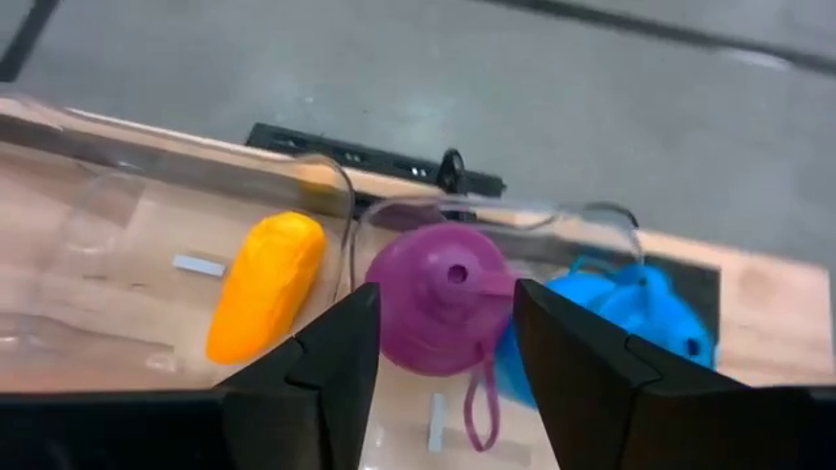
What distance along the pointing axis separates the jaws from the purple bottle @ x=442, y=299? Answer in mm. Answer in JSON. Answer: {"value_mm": 27}
